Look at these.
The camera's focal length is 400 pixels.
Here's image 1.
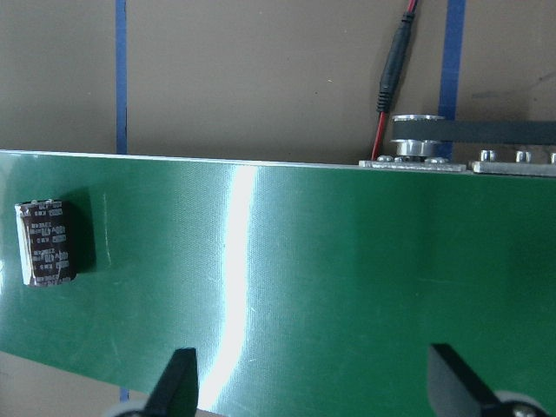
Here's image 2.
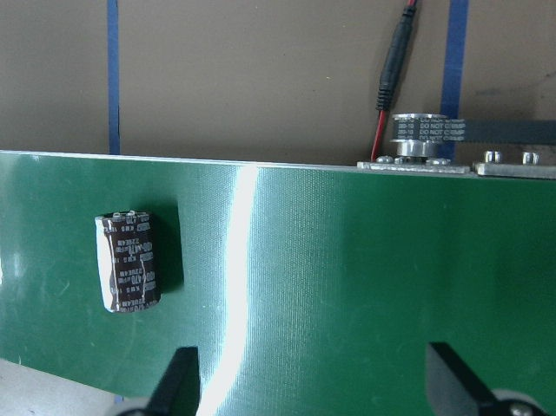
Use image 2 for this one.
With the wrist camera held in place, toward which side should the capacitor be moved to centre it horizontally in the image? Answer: right
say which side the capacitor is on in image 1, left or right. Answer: left
